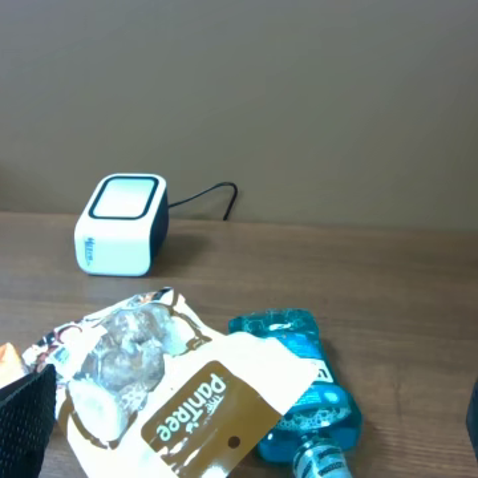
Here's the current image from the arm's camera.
From the camera's view, the space between the white barcode scanner and the blue bottle at [316, 430] lies on which side of the white barcode scanner, right or left?
=> Right.
Sliding the white barcode scanner straight sideways out of the frame, which way is the shorter trip, right or left?
=> Left.
Hooking the blue bottle at [316, 430] and towing it leftward across the picture would take it which way, toward the centre or away from the centre?
=> Toward the centre.
Would a camera move just long enough to touch the blue bottle at [316, 430] be too short to touch the white barcode scanner?
=> Yes.
